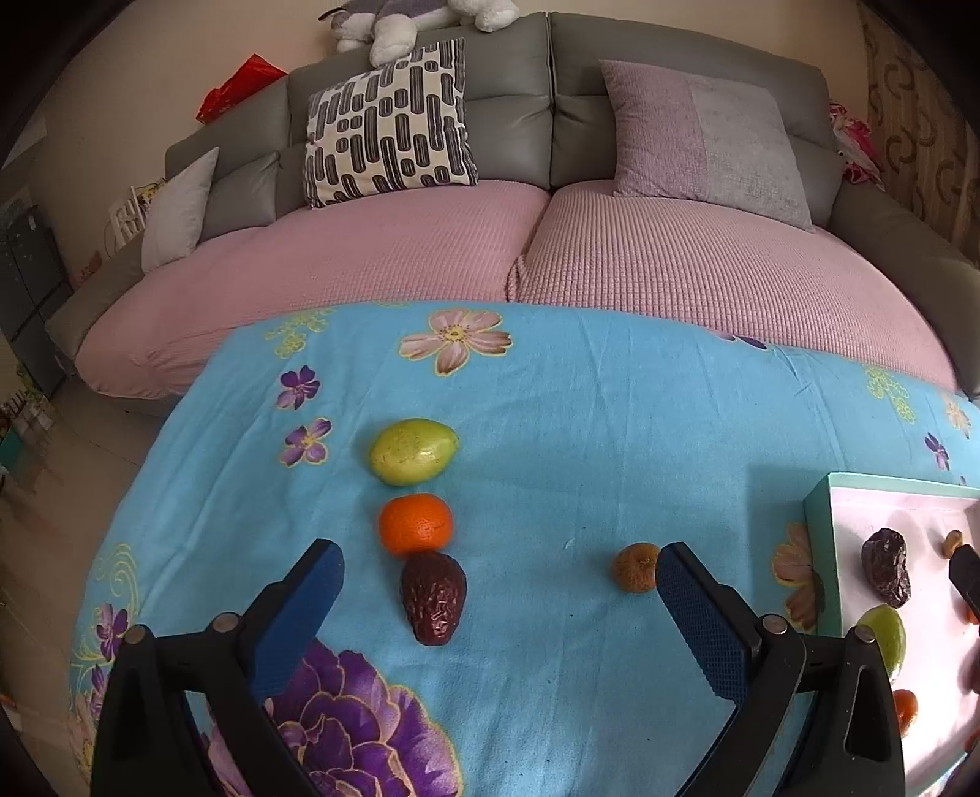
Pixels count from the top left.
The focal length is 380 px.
Q: Give the 3D coordinates of the dark date relative to the camera origin, in centimeters, with the axis convention x right, y down, z forward.
A: (-2.8, 7.3, 15.3)
